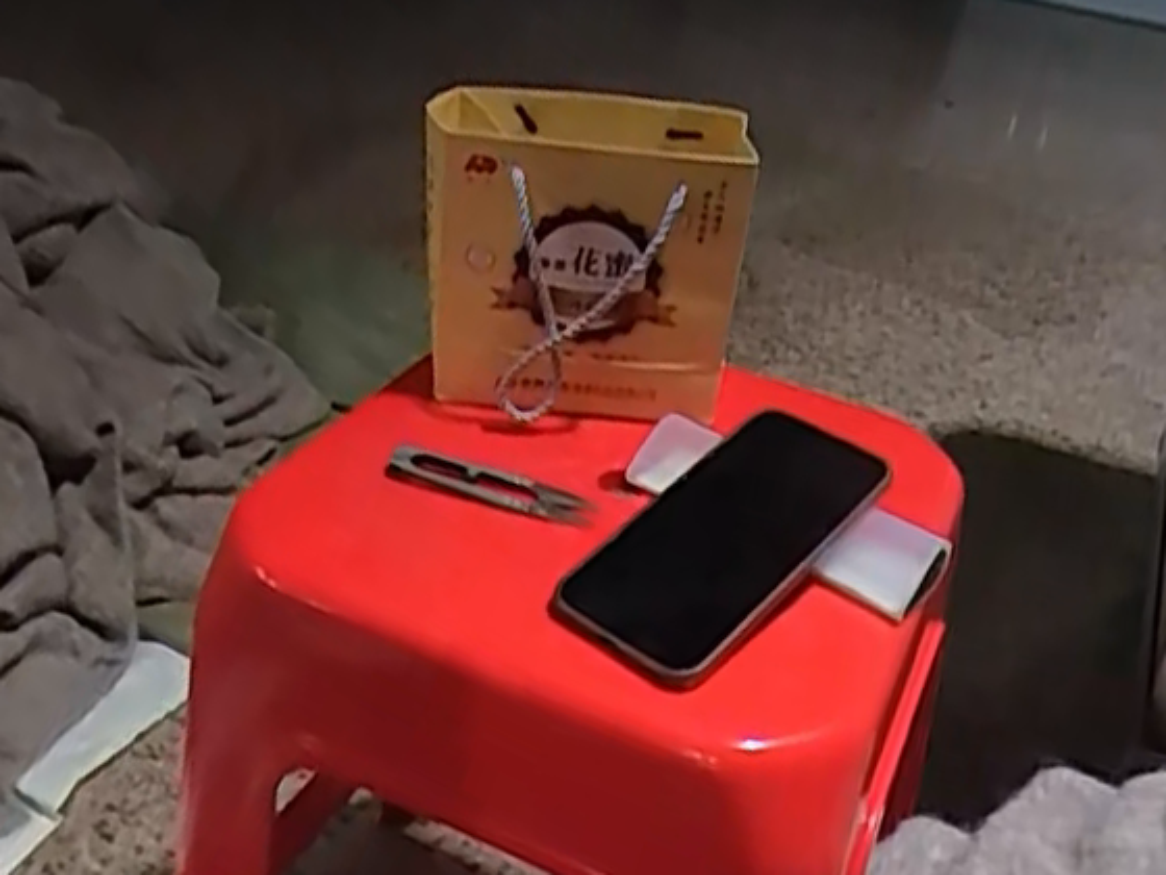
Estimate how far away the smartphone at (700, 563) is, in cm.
54.7
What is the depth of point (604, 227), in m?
0.609
